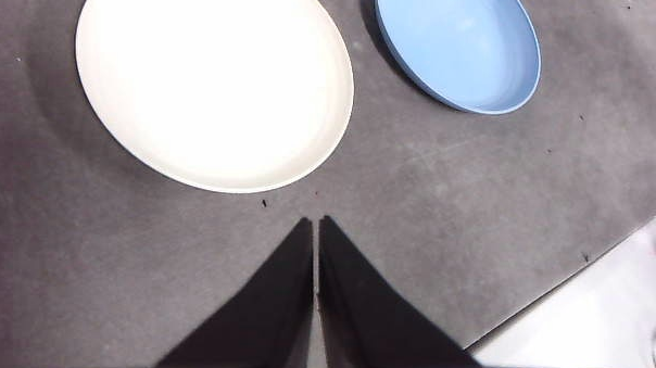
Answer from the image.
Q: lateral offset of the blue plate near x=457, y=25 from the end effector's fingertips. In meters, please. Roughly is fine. I'd say 0.15 meters right.
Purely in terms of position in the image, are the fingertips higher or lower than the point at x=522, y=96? The fingertips are lower in the image.
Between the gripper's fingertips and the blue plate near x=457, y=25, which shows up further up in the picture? In the picture, the blue plate near x=457, y=25 appears further up.
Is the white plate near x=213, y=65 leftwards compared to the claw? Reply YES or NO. YES
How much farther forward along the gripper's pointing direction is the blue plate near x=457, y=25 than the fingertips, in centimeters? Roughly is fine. It's 41 centimeters.
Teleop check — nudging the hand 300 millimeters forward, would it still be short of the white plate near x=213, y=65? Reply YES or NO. NO
